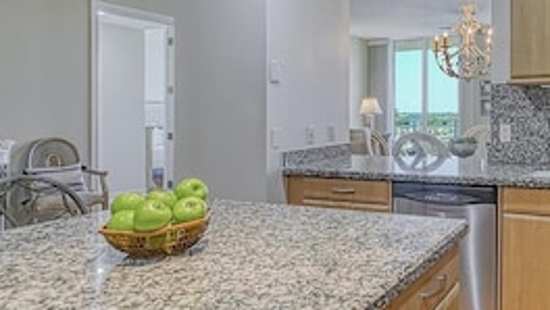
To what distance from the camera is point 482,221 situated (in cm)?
236

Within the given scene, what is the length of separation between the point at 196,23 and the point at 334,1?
0.89 m

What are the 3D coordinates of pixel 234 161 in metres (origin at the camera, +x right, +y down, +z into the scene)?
(-0.18, 0.02, 2.99)

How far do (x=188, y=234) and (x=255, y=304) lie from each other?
387 millimetres

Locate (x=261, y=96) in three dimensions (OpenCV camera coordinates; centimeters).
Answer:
(-4, -32, 285)

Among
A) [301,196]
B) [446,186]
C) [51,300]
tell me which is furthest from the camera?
[301,196]

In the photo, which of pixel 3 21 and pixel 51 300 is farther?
pixel 3 21

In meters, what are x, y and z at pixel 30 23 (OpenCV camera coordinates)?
(-2.01, -1.17, 5.04)

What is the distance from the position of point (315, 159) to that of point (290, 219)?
156cm

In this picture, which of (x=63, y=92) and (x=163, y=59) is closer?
(x=63, y=92)

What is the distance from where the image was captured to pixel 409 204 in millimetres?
2550

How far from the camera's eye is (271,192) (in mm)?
2902

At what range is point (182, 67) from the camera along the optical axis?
3.19 meters

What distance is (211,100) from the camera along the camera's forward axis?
3.07 meters

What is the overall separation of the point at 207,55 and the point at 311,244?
6.47 feet

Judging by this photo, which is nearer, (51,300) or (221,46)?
(51,300)

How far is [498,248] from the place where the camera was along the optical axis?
2343mm

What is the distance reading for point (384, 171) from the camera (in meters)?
2.71

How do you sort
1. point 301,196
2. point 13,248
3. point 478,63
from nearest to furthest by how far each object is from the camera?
point 13,248 → point 301,196 → point 478,63

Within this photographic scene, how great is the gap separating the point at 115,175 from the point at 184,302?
5479mm

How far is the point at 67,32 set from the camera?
17.3 ft

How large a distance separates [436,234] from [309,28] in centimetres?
204

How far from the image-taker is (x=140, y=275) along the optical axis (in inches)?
45.7
